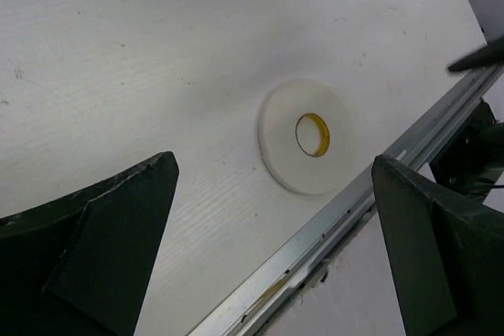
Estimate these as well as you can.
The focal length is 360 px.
**Give the depth of the roll relative to the camera. A rough figure will do.**
34 cm.

**Horizontal alignment with the roll requires moving which way, left or right?**
Right.

